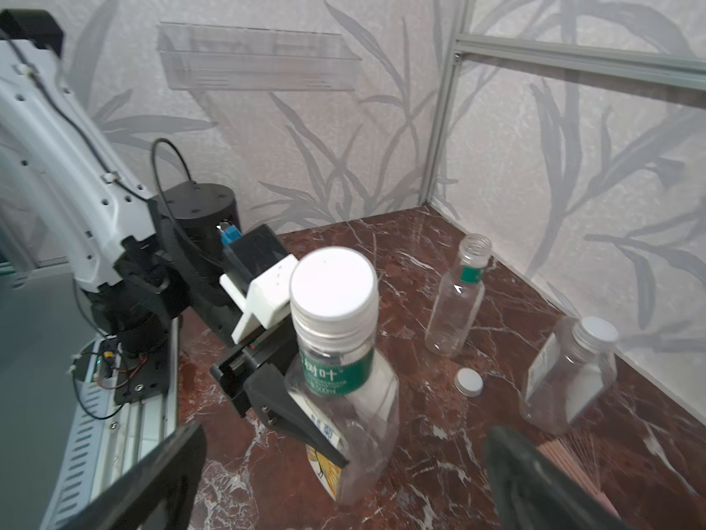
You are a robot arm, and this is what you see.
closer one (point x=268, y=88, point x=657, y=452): Point x=657, y=452.
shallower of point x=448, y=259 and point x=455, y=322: Point x=455, y=322.
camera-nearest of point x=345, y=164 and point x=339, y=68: Point x=339, y=68.
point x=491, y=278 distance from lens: 67.8 cm.
